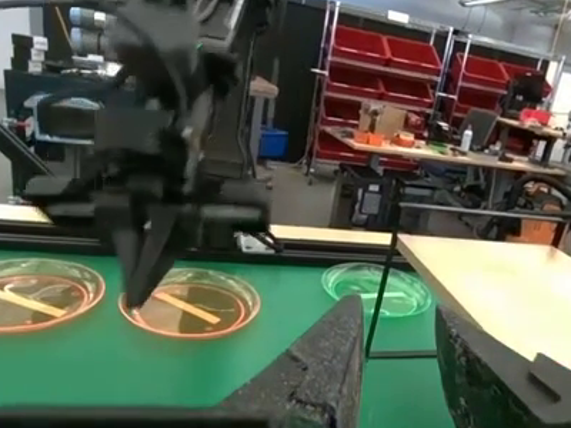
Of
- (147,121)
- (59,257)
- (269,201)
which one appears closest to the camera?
(147,121)

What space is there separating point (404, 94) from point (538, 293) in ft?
11.551

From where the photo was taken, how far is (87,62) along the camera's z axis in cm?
241.2

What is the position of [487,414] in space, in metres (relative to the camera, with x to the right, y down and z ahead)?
(0.032, 0.032, 0.068)

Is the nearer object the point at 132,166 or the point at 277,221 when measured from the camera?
the point at 132,166

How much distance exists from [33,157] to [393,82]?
3.376 m

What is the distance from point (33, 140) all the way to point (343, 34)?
225.9 cm

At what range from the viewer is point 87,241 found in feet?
2.123

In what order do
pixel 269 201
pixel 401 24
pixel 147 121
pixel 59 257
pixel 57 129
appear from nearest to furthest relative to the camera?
pixel 147 121, pixel 269 201, pixel 59 257, pixel 57 129, pixel 401 24

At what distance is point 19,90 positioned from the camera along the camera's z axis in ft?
7.536

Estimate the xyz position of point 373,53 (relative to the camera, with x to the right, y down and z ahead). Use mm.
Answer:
(684, -1234, 3528)

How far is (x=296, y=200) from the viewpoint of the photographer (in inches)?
143.92

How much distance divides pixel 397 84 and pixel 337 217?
50.45 inches

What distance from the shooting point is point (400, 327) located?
0.547 m

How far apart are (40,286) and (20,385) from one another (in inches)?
6.59

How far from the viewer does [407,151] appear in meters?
2.759

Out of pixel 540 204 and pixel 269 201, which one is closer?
pixel 269 201

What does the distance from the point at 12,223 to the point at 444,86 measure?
3634mm

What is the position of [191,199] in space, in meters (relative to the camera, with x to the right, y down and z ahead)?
(-0.072, -0.011, 0.377)

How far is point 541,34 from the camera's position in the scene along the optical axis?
4.862 m

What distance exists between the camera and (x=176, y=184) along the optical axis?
0.371 metres

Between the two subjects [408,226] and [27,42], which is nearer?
[27,42]

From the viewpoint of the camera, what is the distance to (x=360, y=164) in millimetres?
3246
